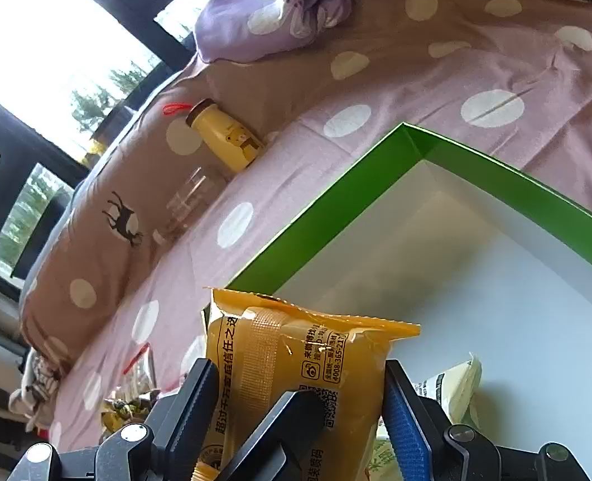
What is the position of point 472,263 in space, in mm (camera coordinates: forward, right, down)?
(202, 114, 13)

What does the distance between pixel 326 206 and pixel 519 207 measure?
0.12 meters

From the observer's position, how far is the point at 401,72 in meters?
0.42

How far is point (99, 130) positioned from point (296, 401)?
1.37m

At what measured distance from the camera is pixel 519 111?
255 millimetres

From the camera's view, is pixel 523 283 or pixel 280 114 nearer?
pixel 523 283

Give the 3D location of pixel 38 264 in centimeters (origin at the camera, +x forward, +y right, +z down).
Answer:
(65.3, -61.2, 3.8)

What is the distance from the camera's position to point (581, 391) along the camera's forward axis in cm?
11.3

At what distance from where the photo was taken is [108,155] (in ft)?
2.01

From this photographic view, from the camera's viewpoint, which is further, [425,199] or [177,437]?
[425,199]

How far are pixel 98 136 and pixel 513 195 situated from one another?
1.36 m

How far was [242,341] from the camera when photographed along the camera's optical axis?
111 millimetres

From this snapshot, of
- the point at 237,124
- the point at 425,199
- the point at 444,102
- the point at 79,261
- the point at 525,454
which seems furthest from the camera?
the point at 79,261

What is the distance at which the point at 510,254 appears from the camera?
7.31 inches

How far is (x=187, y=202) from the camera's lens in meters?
0.57

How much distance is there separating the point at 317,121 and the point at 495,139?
26.3 centimetres

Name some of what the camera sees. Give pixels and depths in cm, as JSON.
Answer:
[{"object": "box", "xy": [578, 220], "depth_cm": 10.8}, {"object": "cream packet", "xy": [444, 388], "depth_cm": 14.0}]

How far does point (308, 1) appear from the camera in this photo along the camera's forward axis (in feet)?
1.41
